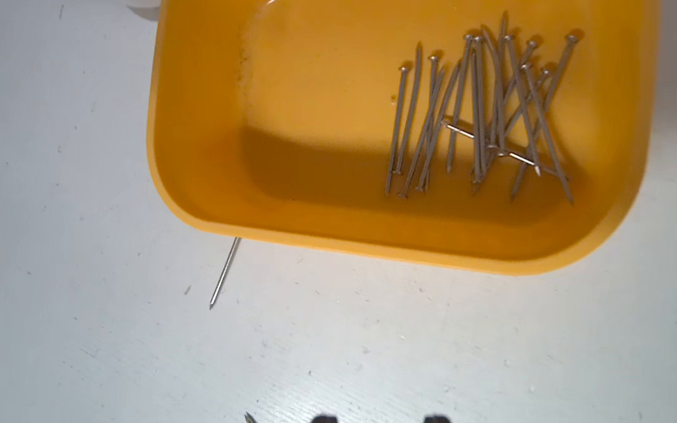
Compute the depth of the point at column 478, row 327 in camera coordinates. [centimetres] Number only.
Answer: 23.6
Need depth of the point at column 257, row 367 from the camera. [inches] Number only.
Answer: 11.5
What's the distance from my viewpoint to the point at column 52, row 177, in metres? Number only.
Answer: 0.374
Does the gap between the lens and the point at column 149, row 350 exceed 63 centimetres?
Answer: nope
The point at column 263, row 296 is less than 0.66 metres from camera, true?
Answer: yep
